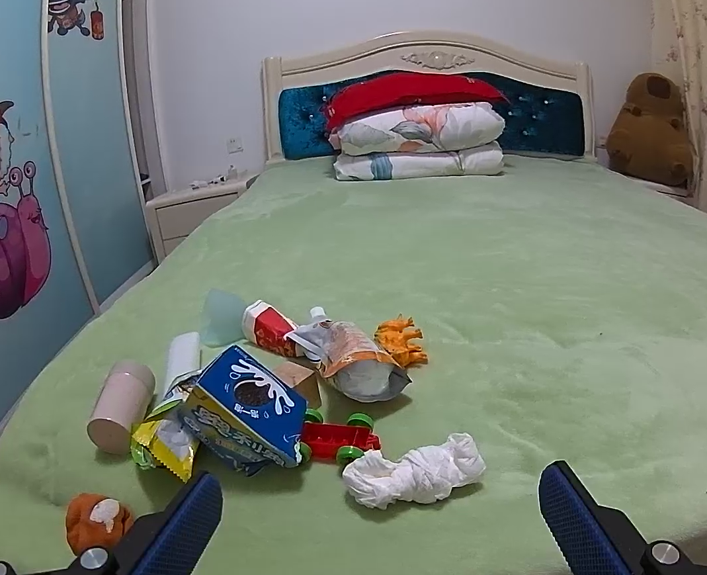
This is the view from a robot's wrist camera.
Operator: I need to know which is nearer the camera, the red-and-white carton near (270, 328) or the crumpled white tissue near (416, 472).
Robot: the crumpled white tissue
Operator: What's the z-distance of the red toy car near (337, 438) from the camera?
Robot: 27.9 centimeters
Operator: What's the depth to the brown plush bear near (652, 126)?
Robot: 167.2 centimeters
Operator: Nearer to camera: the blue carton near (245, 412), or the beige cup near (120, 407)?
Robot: the blue carton
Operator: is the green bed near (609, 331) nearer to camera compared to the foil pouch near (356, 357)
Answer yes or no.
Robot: no
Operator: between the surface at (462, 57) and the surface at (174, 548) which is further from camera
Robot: the surface at (462, 57)
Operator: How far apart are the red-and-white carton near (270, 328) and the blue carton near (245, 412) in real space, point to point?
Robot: 17.1 centimeters
